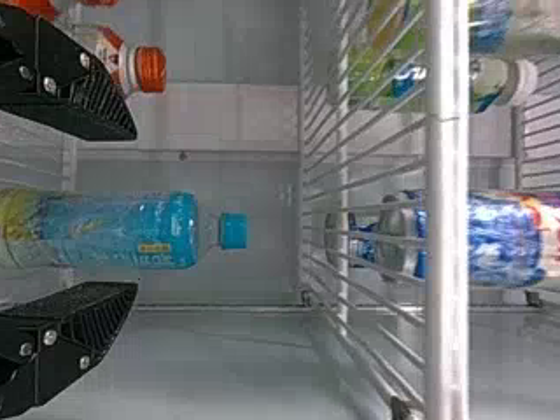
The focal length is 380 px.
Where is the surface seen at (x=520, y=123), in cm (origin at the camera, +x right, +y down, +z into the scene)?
(30.6, -11.1, 49.5)

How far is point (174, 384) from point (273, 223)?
0.265m

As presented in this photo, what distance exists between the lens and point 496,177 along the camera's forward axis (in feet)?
1.702

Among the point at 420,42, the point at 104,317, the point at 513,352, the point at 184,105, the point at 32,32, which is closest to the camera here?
the point at 32,32

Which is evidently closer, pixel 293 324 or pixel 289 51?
pixel 293 324

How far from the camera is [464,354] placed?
142 mm

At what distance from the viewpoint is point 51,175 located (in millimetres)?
422

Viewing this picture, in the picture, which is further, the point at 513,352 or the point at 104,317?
the point at 513,352

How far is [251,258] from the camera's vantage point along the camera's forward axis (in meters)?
0.477

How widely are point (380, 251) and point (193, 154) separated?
311 millimetres

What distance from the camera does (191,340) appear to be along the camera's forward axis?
32.7 centimetres

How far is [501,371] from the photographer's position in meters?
0.270

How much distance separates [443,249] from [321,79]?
0.348m

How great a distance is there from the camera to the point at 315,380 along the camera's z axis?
0.250 metres

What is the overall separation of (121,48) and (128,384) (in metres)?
0.250

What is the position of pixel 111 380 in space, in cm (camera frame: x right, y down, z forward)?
(-11.0, 11.1, 24.1)

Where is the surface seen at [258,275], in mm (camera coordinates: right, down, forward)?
(-28, 82, 476)

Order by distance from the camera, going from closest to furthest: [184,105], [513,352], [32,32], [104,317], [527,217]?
[32,32] < [104,317] < [527,217] < [513,352] < [184,105]

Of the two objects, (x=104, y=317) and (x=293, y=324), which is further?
(x=293, y=324)

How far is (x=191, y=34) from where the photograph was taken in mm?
480

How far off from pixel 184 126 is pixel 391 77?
31.7 cm

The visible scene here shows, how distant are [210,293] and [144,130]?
0.217 meters

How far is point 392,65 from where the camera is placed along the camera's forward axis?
0.317m
